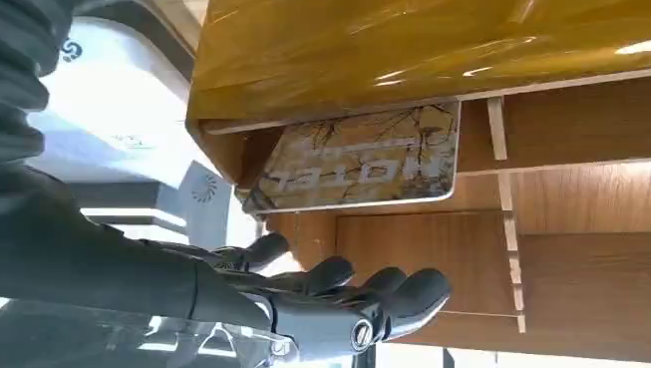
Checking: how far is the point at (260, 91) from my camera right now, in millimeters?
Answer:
Maybe 138 mm.
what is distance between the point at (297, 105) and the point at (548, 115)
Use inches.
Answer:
roughly 3.1 in
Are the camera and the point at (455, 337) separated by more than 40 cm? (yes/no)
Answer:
no
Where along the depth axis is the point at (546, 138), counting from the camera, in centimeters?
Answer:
Approximately 12.9 cm.
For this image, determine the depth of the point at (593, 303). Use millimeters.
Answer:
The point at (593, 303) sits about 236 mm away.
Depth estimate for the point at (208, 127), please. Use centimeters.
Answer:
It's 14.9 cm away.
